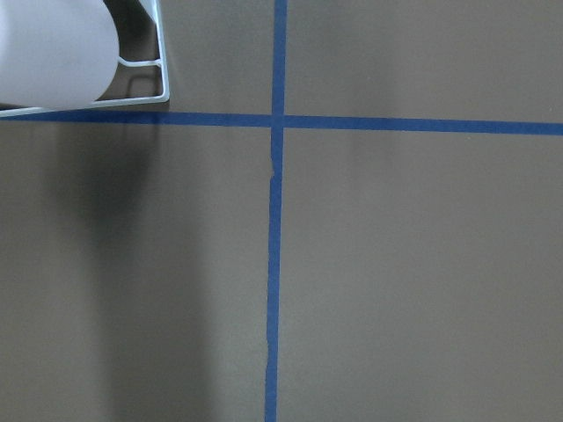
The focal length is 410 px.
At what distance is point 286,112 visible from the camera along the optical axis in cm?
32.6

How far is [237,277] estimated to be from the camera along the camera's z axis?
1.100ft

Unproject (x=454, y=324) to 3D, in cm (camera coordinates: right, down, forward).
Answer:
(14.6, 9.8, 34.6)

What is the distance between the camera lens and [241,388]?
34.3 cm

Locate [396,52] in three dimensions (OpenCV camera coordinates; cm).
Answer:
(9.1, -12.6, 32.6)

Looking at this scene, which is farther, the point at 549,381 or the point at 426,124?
the point at 549,381

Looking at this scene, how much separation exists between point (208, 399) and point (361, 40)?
321mm

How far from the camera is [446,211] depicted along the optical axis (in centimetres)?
33.8

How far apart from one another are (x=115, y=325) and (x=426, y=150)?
0.293 m

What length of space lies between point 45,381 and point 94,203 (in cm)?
15.4

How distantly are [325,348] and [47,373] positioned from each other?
23.1 centimetres

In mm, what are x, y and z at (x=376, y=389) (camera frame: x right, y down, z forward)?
(80, 154, 348)

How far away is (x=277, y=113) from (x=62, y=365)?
10.71 inches

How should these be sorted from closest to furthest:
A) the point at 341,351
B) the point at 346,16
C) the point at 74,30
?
the point at 74,30
the point at 346,16
the point at 341,351

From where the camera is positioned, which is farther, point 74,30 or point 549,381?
point 549,381

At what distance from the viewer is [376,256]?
0.339 metres

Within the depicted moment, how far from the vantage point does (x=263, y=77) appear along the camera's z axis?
1.061 ft

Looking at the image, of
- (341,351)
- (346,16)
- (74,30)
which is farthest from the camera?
(341,351)

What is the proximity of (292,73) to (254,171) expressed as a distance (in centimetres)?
8.4

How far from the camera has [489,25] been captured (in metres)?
0.327

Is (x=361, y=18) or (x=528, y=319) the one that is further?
(x=528, y=319)

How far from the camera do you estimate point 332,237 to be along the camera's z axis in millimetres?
336

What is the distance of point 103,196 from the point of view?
326 millimetres
